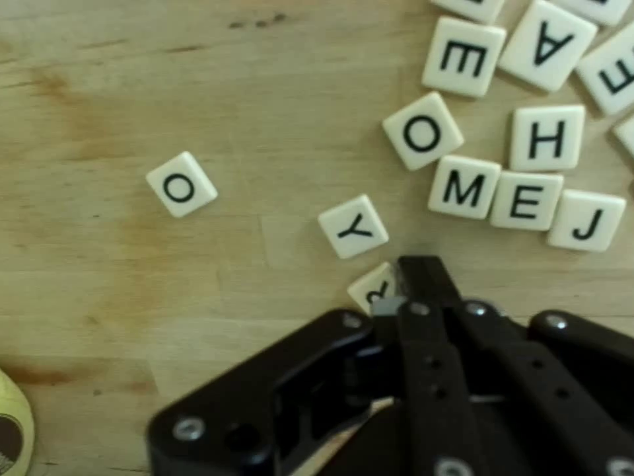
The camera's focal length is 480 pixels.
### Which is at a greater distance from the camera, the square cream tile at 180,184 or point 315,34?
the square cream tile at 180,184

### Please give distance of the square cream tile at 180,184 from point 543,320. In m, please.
0.121m

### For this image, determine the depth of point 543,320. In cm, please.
12.0cm

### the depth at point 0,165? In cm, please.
18.2cm

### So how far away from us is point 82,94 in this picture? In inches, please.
6.4in

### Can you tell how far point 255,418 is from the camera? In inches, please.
3.5in

